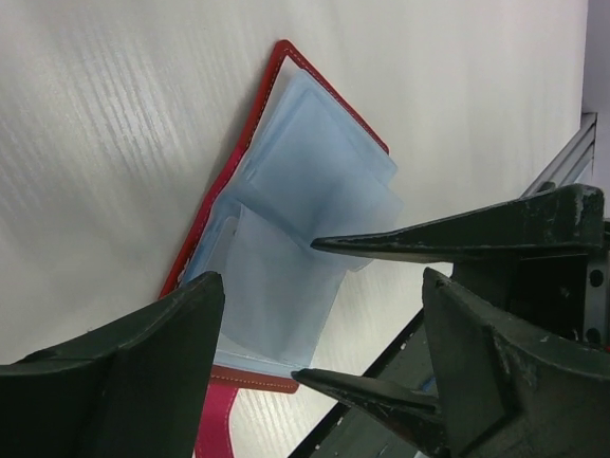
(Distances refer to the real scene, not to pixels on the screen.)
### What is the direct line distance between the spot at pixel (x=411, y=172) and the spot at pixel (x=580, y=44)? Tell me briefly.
~0.406 metres

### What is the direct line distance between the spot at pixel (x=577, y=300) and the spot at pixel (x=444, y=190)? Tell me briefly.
~0.176 metres

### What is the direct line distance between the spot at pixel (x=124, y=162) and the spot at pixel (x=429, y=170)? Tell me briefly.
~0.219 metres

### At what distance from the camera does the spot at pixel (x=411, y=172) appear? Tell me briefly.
Maybe 0.287 metres.

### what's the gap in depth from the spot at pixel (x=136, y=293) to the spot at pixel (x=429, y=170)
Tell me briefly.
Roughly 0.138 metres.

